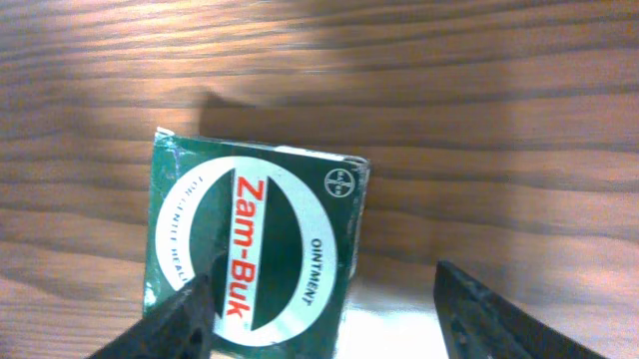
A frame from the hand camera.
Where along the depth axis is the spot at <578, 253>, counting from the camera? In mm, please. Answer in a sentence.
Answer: The spot at <578, 253> lies at roughly 93 mm from the camera.
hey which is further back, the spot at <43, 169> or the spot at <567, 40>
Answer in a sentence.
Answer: Between the spot at <43, 169> and the spot at <567, 40>, the greater distance from the camera belongs to the spot at <43, 169>.
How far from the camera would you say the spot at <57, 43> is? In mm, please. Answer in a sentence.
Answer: The distance from the camera to the spot at <57, 43> is 128 mm.
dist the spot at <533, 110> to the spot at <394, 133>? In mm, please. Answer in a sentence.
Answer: Taking depth into account, the spot at <533, 110> and the spot at <394, 133> are 40 mm apart.
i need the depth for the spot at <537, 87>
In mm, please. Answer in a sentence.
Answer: Along the camera's viewing axis, the spot at <537, 87> is 93 mm out.
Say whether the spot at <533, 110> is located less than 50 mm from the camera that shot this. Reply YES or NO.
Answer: NO.
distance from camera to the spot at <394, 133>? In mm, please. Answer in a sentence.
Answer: The distance from the camera to the spot at <394, 133> comes out to 102 mm.
